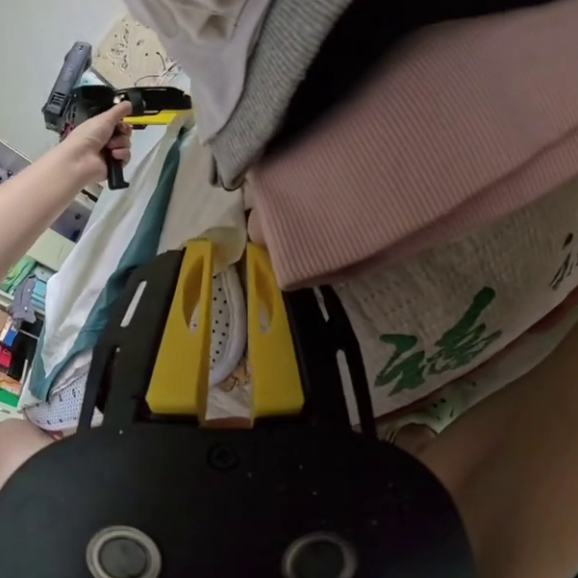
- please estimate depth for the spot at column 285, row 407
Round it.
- 0.06 m
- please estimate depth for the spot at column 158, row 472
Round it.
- 0.04 m
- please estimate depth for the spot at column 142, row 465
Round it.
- 0.04 m
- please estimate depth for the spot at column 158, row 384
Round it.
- 0.06 m
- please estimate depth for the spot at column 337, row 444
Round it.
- 0.05 m
